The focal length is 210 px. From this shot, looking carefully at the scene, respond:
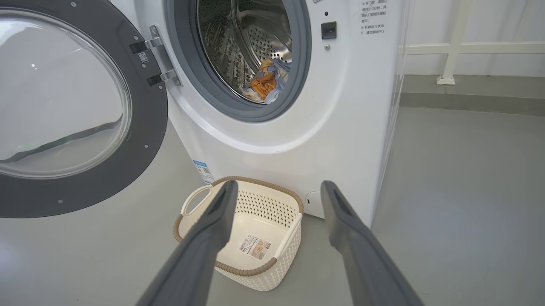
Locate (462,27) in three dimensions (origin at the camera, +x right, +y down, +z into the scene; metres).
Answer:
(0.716, -0.469, 0.742)

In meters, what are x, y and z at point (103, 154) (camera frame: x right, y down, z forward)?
(-0.370, 0.006, 0.449)

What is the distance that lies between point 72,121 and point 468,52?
126.7 cm

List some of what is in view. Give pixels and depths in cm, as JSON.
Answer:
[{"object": "steel drum", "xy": [255, 38], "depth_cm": 67.1}]

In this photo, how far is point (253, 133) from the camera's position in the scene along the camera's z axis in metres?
0.51

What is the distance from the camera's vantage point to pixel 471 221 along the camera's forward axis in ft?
1.59

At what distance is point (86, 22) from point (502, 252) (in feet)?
3.13

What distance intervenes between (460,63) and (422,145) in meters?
0.50

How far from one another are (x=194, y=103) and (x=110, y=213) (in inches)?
23.53

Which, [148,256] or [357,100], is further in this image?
[148,256]

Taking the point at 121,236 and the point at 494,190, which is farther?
the point at 121,236

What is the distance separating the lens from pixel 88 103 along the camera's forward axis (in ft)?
1.33

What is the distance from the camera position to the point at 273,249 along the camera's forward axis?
528mm

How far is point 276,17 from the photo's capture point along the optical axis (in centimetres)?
66.9

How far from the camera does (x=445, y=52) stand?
80.4 centimetres

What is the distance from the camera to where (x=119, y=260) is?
0.60 meters

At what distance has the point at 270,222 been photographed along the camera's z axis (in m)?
0.60

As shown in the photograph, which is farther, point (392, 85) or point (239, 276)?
point (239, 276)
